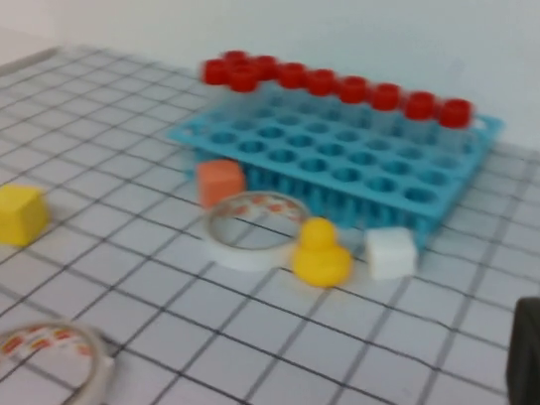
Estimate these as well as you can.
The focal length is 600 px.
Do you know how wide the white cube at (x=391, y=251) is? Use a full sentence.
The estimated width of the white cube at (x=391, y=251) is 3.6 cm.

